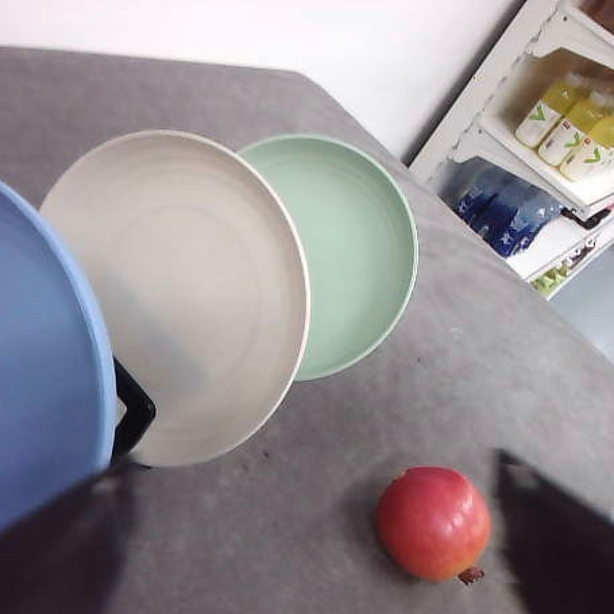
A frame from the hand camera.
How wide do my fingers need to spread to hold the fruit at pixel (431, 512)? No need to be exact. ~8 centimeters
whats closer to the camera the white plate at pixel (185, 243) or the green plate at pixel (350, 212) The white plate
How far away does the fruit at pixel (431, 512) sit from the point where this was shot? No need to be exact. ~43 centimeters
